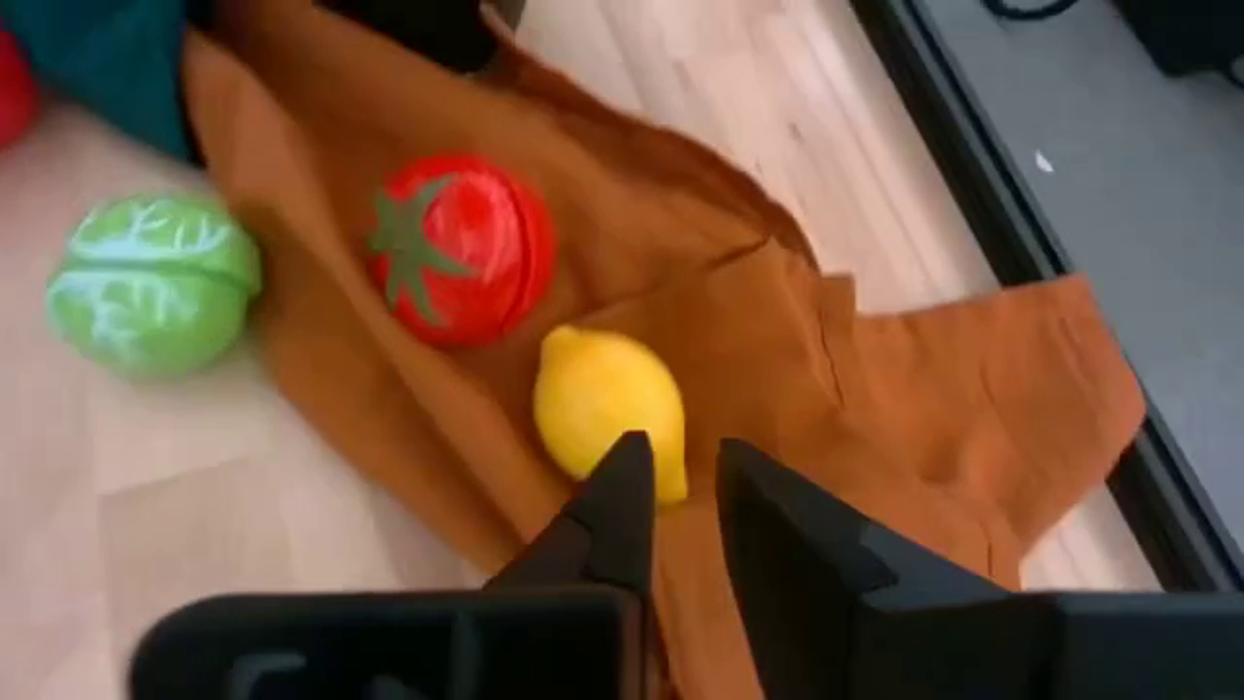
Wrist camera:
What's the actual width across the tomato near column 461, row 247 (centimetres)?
5.3 centimetres.

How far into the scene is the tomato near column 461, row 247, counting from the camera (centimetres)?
17.0 centimetres.

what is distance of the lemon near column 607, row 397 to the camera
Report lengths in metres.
0.178 metres.

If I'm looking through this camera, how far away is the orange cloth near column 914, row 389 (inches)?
9.5 inches.

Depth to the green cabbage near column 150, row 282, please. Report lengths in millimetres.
164 millimetres.

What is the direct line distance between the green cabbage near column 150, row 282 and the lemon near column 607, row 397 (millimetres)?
124 millimetres.

